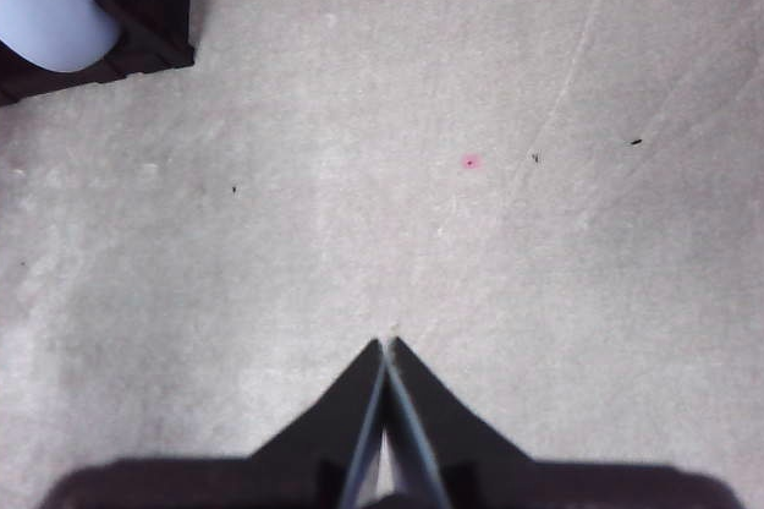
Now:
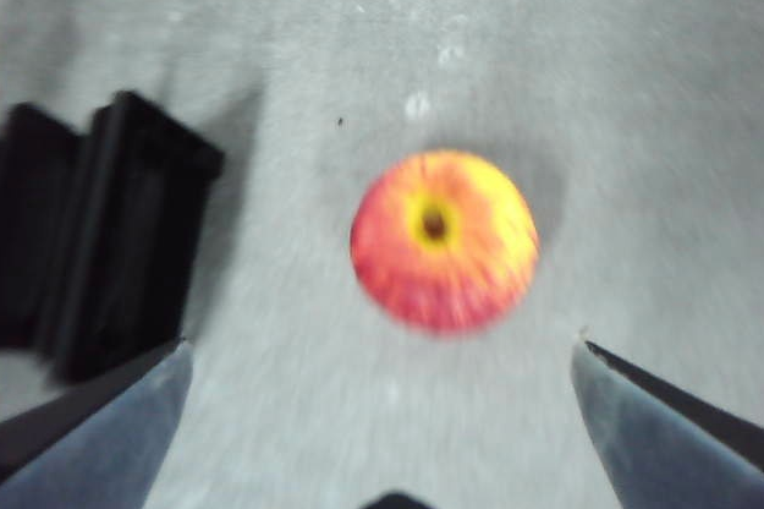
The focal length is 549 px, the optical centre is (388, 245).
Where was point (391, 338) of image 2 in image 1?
[326, 0]
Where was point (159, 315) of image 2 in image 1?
[168, 17]
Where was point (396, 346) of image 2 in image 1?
[330, 4]
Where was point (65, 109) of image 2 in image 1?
out of view
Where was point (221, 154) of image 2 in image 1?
out of view
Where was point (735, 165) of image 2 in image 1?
out of view
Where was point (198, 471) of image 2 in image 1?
[213, 123]
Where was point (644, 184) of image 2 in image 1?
out of view
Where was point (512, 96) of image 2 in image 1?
out of view
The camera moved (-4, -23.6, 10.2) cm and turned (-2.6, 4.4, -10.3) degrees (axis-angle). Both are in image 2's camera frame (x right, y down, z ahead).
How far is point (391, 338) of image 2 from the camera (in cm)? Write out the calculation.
Same point in image 1: (326, 0)
Lens distortion: small
With the camera's turn undone = (326, 0) rotated by (2.6, -4.4, 10.3) degrees = (330, -44)
Shift in y = -44 - 338 = -382 px
Pixels from centre = -44 - 245 = -289 px
Depth = (focal length * move down - pixels from centre * move ahead) / shift = (549 * (-23.6) - (-289) * 10.2) / (-382) = (-12956.4 - (-2947.8)) / (-382) = -10008.6 / (-382) = 26.2 cm
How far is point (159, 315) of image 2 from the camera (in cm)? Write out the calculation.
Same point in image 1: (168, 17)
Lens distortion: small
With the camera's turn undone = (168, 17) rotated by (2.6, -4.4, 10.3) degrees = (162, -63)
Shift in y = -63 - 315 = -378 px
Pixels from centre = -63 - 245 = -308 px
Depth = (focal length * move down - pixels from centre * move ahead) / shift = (549 * (-23.6) - (-308) * 10.2) / (-378) = (-12956.4 - (-3141.6)) / (-378) = -9814.8 / (-378) = 26.0 cm
